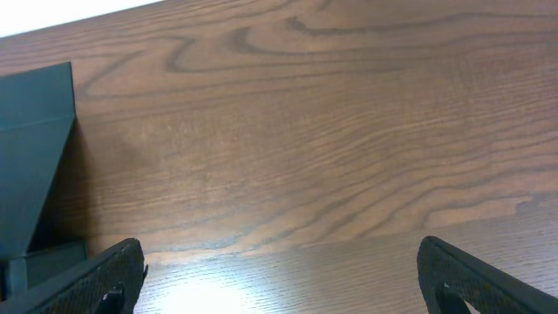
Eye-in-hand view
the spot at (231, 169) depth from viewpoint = 36 centimeters
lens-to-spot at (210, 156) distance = 36 centimeters
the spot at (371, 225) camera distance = 33 centimeters
